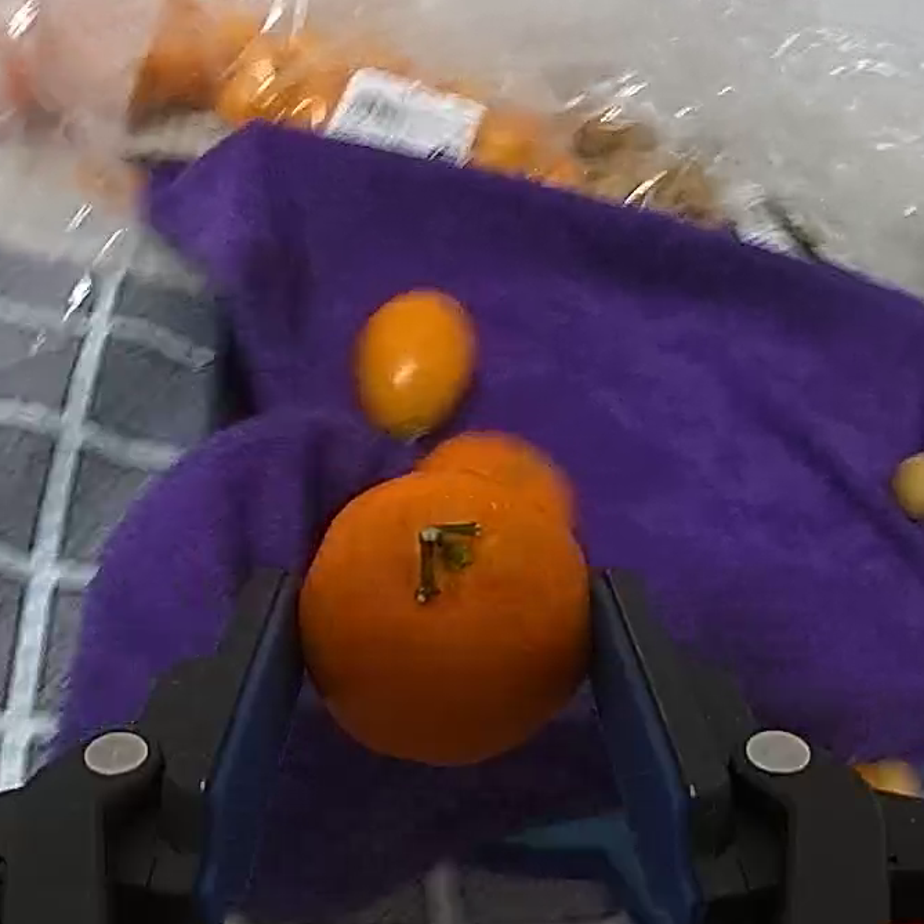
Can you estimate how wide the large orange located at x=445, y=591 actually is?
1.5 inches.

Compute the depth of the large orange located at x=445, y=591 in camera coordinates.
4.1 inches.

